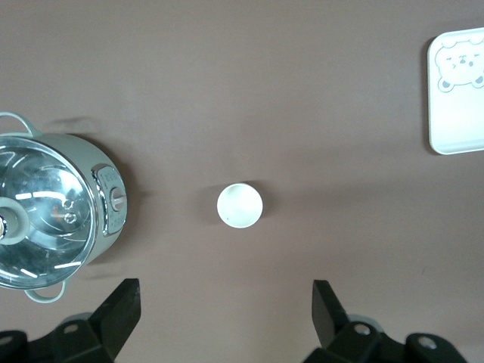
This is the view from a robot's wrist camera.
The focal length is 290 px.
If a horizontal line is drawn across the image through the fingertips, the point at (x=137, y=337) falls below it.
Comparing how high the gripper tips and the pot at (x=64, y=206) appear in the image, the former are lower.
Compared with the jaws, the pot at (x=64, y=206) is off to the left.
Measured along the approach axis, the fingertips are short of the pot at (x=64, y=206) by 0.329 m.
